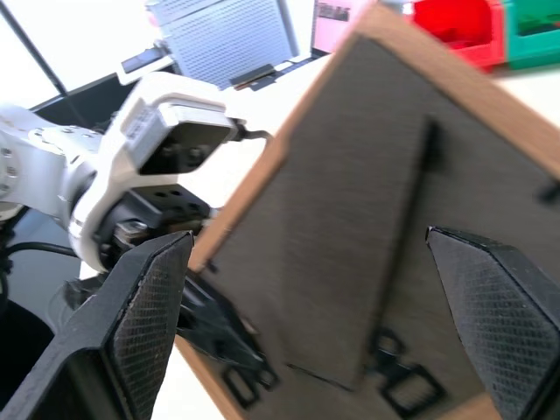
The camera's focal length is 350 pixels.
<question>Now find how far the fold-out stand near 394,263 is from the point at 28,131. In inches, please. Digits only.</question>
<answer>9.2</answer>
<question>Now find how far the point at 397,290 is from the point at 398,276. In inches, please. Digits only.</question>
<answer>0.2</answer>
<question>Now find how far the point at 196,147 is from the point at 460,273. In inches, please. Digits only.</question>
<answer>5.2</answer>
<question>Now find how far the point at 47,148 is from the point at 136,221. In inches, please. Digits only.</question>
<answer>3.8</answer>
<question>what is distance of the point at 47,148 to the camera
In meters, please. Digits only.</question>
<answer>0.211</answer>
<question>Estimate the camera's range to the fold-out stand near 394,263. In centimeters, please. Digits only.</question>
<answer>12.7</answer>
